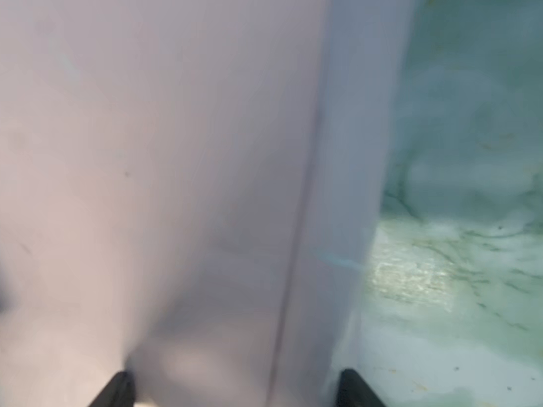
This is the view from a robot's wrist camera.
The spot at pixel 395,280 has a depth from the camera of 138mm.
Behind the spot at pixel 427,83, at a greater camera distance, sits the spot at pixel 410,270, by 24mm.
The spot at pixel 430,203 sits 124mm from the camera.
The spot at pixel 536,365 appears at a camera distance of 133mm.
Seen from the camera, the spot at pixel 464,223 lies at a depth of 123mm.
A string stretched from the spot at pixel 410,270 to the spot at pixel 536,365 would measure 53mm.
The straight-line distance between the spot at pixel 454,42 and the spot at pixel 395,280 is 81mm.
